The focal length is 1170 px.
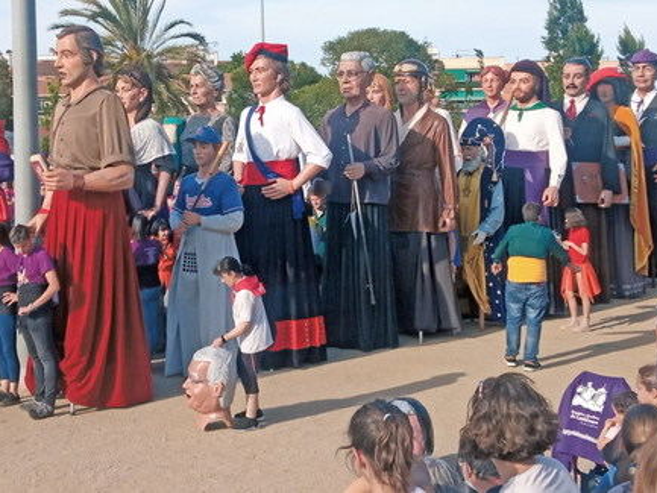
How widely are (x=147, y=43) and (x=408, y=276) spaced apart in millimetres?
30683

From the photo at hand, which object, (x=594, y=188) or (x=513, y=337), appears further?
(x=594, y=188)

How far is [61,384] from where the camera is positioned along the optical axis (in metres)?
7.02

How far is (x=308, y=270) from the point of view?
8.48 metres

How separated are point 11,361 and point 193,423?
53.6 inches

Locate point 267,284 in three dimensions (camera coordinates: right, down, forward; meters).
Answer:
(-0.43, 0.27, 8.34)

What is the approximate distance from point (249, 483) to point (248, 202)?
10.0ft

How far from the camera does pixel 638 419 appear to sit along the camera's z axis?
394 centimetres

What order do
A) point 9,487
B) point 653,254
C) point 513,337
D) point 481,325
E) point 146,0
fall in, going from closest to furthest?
point 9,487 → point 513,337 → point 481,325 → point 653,254 → point 146,0

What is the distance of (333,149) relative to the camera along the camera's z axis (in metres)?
8.83

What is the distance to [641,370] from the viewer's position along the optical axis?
475 centimetres

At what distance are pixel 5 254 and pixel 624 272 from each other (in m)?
6.41

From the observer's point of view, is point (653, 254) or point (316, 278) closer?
point (316, 278)

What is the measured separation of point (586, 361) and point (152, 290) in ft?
10.5

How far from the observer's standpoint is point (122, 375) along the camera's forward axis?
277 inches

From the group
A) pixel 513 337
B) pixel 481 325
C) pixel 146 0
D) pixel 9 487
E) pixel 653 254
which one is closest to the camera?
pixel 9 487

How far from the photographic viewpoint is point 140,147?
8.75m

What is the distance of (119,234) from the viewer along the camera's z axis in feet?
23.3

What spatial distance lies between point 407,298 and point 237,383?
101 inches

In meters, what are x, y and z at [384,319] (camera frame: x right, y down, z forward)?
(0.43, 0.56, 8.99)

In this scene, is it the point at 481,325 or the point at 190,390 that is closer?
the point at 190,390

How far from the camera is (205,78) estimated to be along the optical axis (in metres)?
9.28

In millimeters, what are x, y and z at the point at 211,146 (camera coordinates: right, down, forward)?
(-761, -653, 7614)
